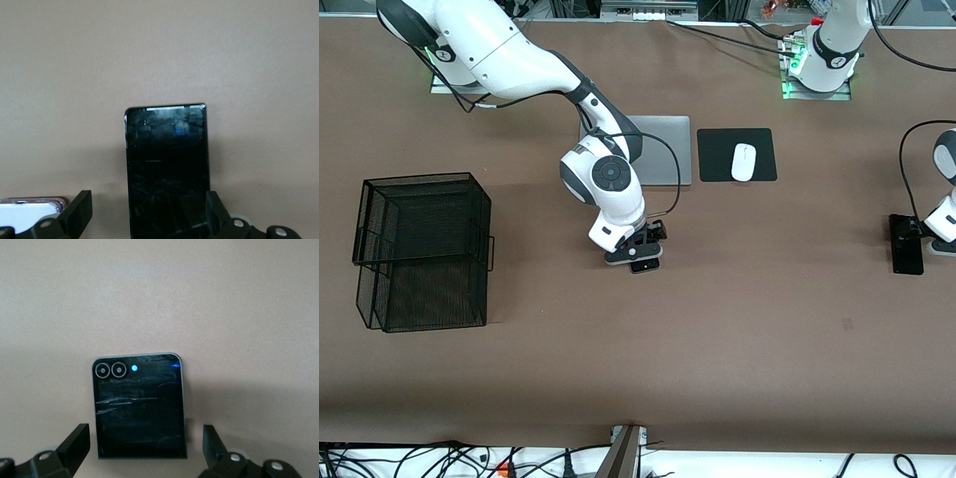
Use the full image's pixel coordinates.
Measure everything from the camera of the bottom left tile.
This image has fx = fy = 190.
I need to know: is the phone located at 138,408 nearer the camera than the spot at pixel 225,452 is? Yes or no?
no
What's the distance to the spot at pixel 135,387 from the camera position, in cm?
The depth is 15.5 cm.
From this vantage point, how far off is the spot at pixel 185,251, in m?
Estimated at 0.158 m.
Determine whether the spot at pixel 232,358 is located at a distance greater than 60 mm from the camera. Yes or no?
yes
